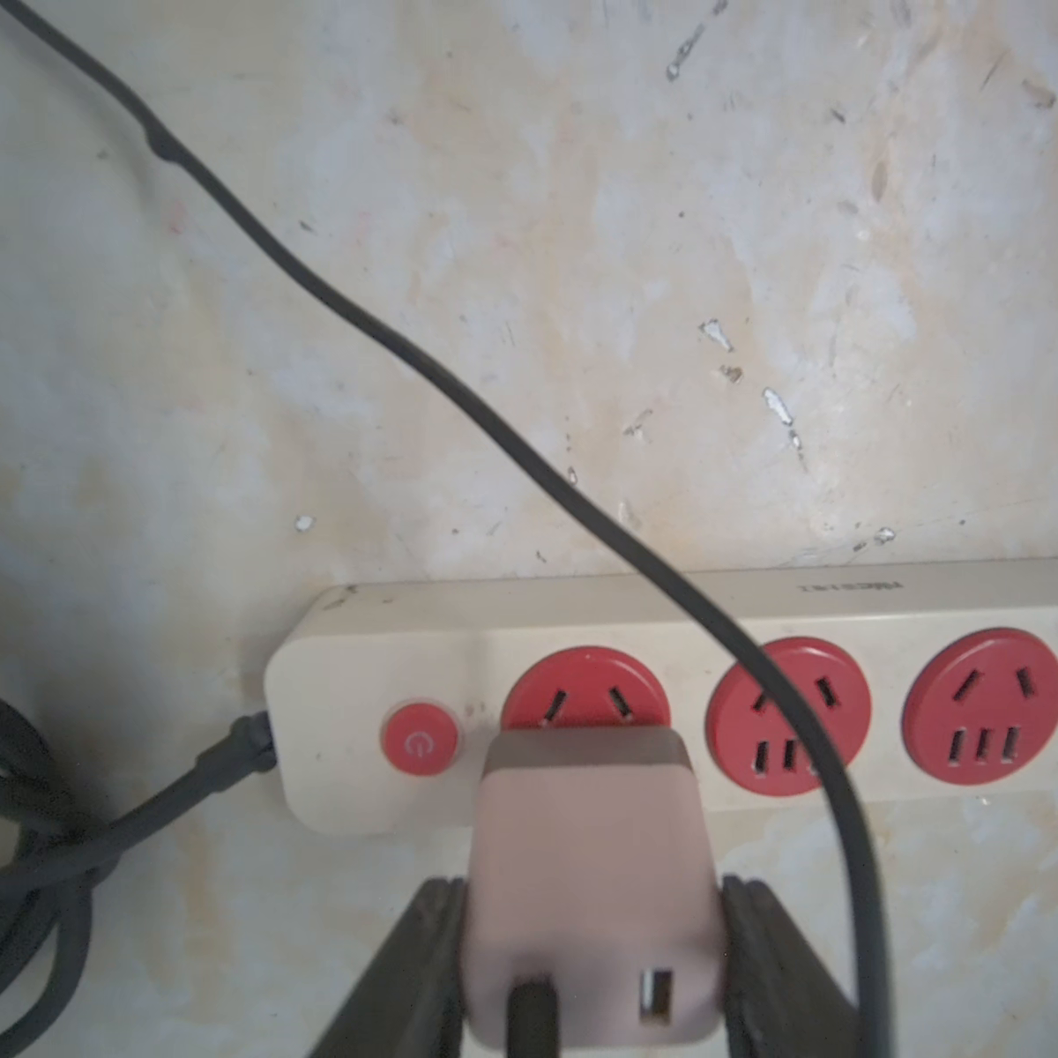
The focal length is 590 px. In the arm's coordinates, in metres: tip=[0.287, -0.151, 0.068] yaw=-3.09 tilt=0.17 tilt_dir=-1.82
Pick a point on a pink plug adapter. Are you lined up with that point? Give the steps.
Pink plug adapter: at (592, 879)
Where the gripper would land: (573, 892)
Error right in the image ≈ 0.003 m
Error up in the image ≈ 0.011 m
Image right, in the arm's axes = (cos(yaw), sin(yaw)) = (cos(-3.09), sin(-3.09)) = (-0.999, -0.052)
Image up, in the arm's axes = (-sin(yaw), cos(yaw)) = (0.052, -0.999)
Move = error right × image right + error up × image up = 0.003 × (-0.999, -0.052) + 0.011 × (0.052, -0.999) = (-0.002, -0.011) m
Goal = tip + move = (0.287, -0.151) + (-0.002, -0.011) = (0.285, -0.162) m
Length of the move = √((-0.002)² + (-0.011)²) = 0.011 m
Lined up (within 0.02 m)? 0.011 < 0.02, so yes
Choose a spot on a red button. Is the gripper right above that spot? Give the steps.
Red button: at (419, 741)
Where the gripper would land: (573, 892)
Error right in the image ≈ -0.030 m
Error up in the image ≈ 0.007 m
Image right, in the arm's axes = (cos(yaw), sin(yaw)) = (cos(-3.09), sin(-3.09)) = (-0.999, -0.052)
Image up, in the arm's axes = (-sin(yaw), cos(yaw)) = (0.052, -0.999)
Move = error right × image right + error up × image up = -0.030 × (-0.999, -0.052) + 0.007 × (0.052, -0.999) = (0.030, -0.005) m
Goal = tip + move = (0.287, -0.151) + (0.030, -0.005) = (0.317, -0.156) m
Length of the move = √(0.030² + (-0.005)²) = 0.030 m
Lined up (within 0.02 m)? 0.030 ≥ 0.02, so no
